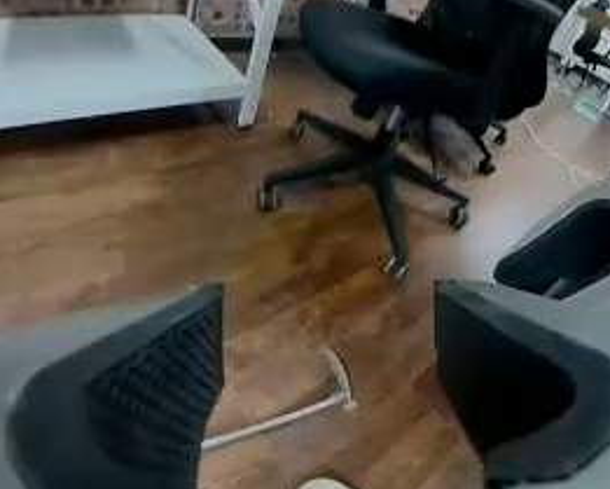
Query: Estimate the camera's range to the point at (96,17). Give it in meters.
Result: 1.008 m
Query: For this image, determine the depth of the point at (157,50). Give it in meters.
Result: 0.972 m
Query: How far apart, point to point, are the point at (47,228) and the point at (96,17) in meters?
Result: 0.843 m
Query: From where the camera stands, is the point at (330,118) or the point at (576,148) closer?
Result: The point at (330,118)
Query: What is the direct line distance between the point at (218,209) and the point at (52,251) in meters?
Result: 0.395 m
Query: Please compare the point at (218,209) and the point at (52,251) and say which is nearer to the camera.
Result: The point at (52,251)
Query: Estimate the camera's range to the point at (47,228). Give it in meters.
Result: 0.723 m
